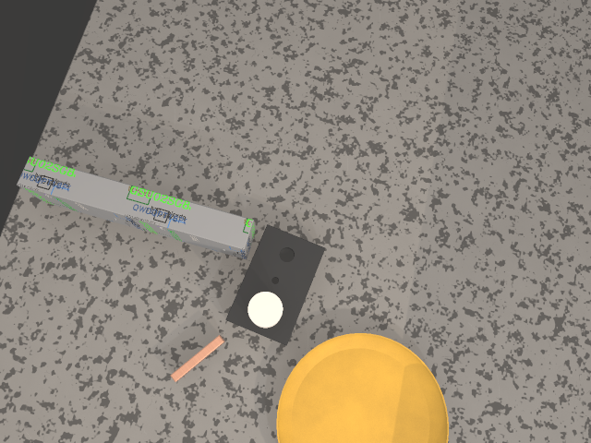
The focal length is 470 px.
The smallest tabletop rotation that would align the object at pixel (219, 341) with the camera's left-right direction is 40°.
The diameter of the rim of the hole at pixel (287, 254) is 1.4 centimetres.
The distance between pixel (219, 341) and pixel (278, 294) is 6.5 centimetres.
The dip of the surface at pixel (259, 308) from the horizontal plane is 0°.
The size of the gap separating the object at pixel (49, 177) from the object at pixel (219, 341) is 7.1 centimetres.
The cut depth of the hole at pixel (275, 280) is 0.5 centimetres.
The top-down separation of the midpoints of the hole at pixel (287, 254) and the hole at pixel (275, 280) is 2.5 centimetres.
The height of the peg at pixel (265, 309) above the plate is 2.6 centimetres.
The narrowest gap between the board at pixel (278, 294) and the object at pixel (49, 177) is 0.6 centimetres.
